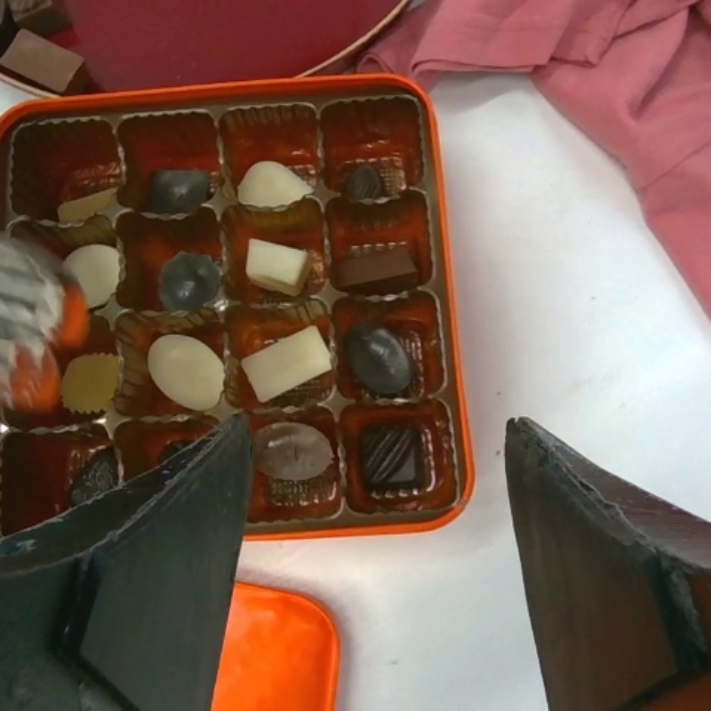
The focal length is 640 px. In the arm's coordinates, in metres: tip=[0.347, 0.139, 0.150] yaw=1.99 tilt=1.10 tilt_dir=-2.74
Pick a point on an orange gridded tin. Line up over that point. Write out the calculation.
Orange gridded tin: at (79, 147)
Spot straight below the gripper: (370, 459)
Gap right in the picture ≈ -0.129 m
Gap up in the picture ≈ 0.135 m
Picture right, in the arm's axes = (cos(yaw), sin(yaw)) = (cos(1.99), sin(1.99)) = (-0.407, 0.913)
Picture up, in the arm's axes = (-sin(yaw), cos(yaw)) = (-0.913, -0.407)
Move = gap right × picture right + gap up × picture up = -0.129 × (-0.407, 0.913) + 0.135 × (-0.913, -0.407) = (-0.071, -0.173) m
New position = tip + move = (0.347, 0.139) + (-0.071, -0.173) = (0.276, -0.034) m
Length of the move = √((-0.071)² + (-0.173)²) = 0.187 m
Lined up before moving (within 0.02 m)? 0.187 ≥ 0.02, so no
